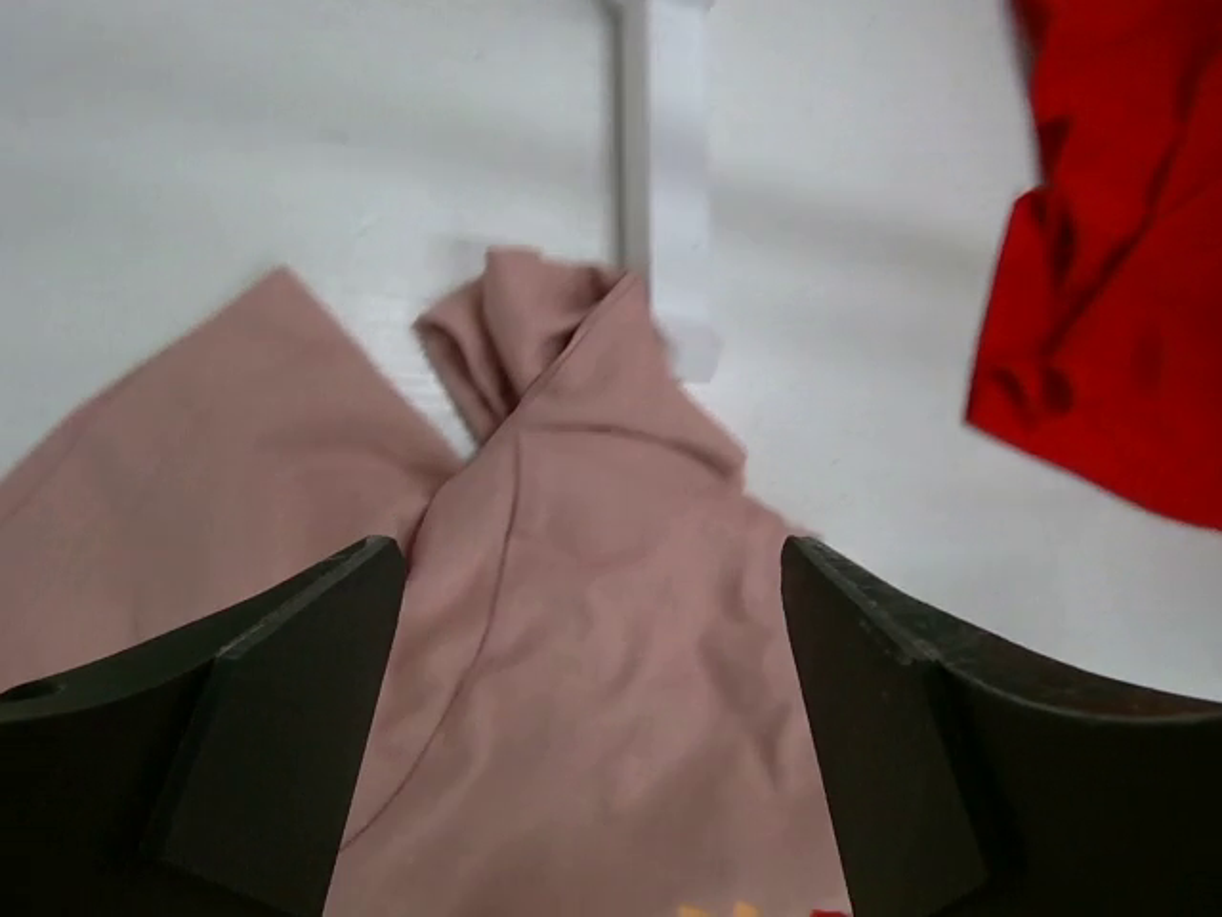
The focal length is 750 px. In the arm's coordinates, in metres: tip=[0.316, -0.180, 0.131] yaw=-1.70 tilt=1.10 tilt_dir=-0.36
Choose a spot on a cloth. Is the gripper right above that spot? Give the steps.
Cloth: at (1096, 377)
Spot straight below the gripper: (477, 567)
Gap right in the image ≈ 0.340 m
Gap up in the image ≈ 0.106 m
Image right, in the arm's axes = (cos(yaw), sin(yaw)) = (cos(-1.70), sin(-1.70)) = (-0.129, -0.992)
Image up, in the arm's axes = (-sin(yaw), cos(yaw)) = (0.992, -0.129)
Move = gap right × image right + gap up × image up = 0.340 × (-0.129, -0.992) + 0.106 × (0.992, -0.129) = (0.061, -0.351) m
New position = tip + move = (0.316, -0.180) + (0.061, -0.351) = (0.377, -0.531) m
Distance to move = √(0.061² + (-0.351)²) = 0.356 m
Lined up (within 0.02 m)? 0.356 ≥ 0.02, so no
